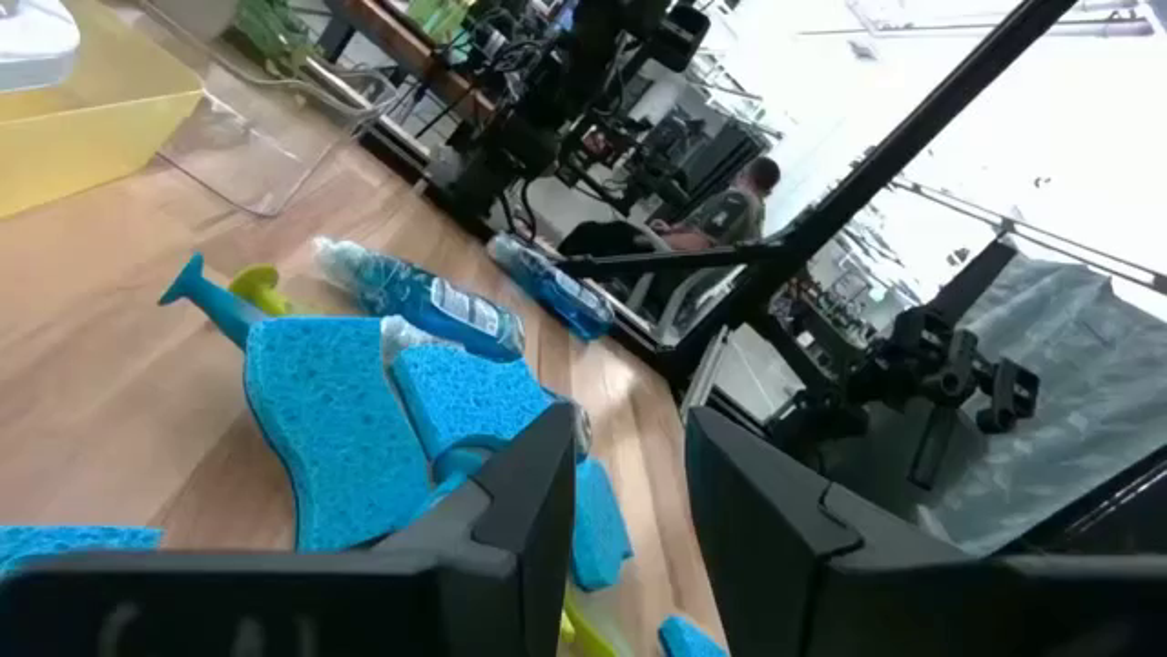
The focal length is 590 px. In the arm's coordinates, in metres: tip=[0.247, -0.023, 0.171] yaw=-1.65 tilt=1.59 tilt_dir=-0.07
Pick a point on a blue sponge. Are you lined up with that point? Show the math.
Blue sponge: pixel (330, 417)
Where the gripper would land if lowered vertically: below the picture
Offset right in the picture ≈ -0.051 m
Offset up in the picture ≈ 0.138 m
Picture right, in the arm's axes = (cos(yaw), sin(yaw)) = (cos(-1.65), sin(-1.65)) = (-0.079, -0.997)
Picture up, in the arm's axes = (-sin(yaw), cos(yaw)) = (0.997, -0.079)
Move = offset right × picture right + offset up × picture up = -0.051 × (-0.079, -0.997) + 0.138 × (0.997, -0.079) = (0.142, 0.040) m
Goal = tip + move = (0.247, -0.023) + (0.142, 0.040) = (0.389, 0.017) m
Distance to move = √(0.142² + 0.040²) = 0.148 m
Lined up (within 0.02 m)? 0.148 ≥ 0.02, so no
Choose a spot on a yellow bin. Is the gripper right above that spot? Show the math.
Yellow bin: pixel (86, 128)
Where the gripper would land if lowered vertically: below the picture
Offset right in the picture ≈ -0.234 m
Offset up in the picture ≈ 0.211 m
Picture right, in the arm's axes = (cos(yaw), sin(yaw)) = (cos(-1.65), sin(-1.65)) = (-0.079, -0.997)
Picture up, in the arm's axes = (-sin(yaw), cos(yaw)) = (0.997, -0.079)
Move = offset right × picture right + offset up × picture up = -0.234 × (-0.079, -0.997) + 0.211 × (0.997, -0.079) = (0.229, 0.217) m
Goal = tip + move = (0.247, -0.023) + (0.229, 0.217) = (0.476, 0.194) m
Distance to move = √(0.229² + 0.217²) = 0.315 m
Lined up (within 0.02 m)? 0.315 ≥ 0.02, so no
